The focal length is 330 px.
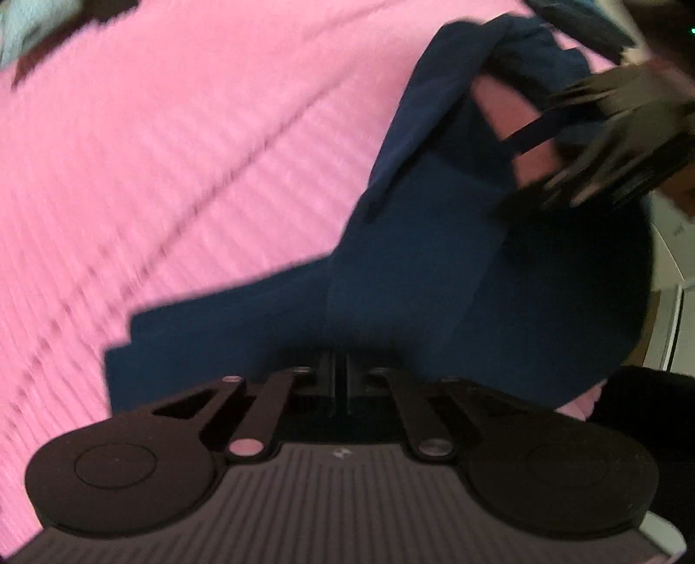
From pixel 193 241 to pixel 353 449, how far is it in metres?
0.167

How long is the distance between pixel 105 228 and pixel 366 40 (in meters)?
0.299

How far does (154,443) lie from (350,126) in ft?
0.772

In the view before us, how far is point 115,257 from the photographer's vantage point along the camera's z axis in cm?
17.6

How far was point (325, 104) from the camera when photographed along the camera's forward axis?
0.756 ft

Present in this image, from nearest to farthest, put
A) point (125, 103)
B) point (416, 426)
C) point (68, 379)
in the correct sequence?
point (416, 426)
point (68, 379)
point (125, 103)

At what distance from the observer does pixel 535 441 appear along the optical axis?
0.060 meters

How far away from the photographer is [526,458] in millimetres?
56

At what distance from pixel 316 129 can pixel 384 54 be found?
0.455 ft

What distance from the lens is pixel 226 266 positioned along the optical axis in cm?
18.6

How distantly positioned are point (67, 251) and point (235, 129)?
6.11 inches

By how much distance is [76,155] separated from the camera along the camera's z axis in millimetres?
192

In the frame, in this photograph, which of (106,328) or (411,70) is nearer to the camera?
(106,328)

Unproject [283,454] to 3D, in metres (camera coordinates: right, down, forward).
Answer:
(-0.013, 0.034, 0.063)

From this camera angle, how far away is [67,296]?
0.541 ft

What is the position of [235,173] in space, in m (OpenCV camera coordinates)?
(-0.072, -0.081, 0.202)

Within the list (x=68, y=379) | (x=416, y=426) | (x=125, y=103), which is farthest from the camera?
(x=125, y=103)

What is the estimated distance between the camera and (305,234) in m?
0.197

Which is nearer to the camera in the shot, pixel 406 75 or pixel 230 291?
pixel 230 291

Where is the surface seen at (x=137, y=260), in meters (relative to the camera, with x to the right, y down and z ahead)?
(-0.130, -0.022, 0.178)

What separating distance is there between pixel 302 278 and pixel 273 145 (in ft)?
0.336

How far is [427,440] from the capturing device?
2.65 inches

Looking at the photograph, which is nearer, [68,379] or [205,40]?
[68,379]
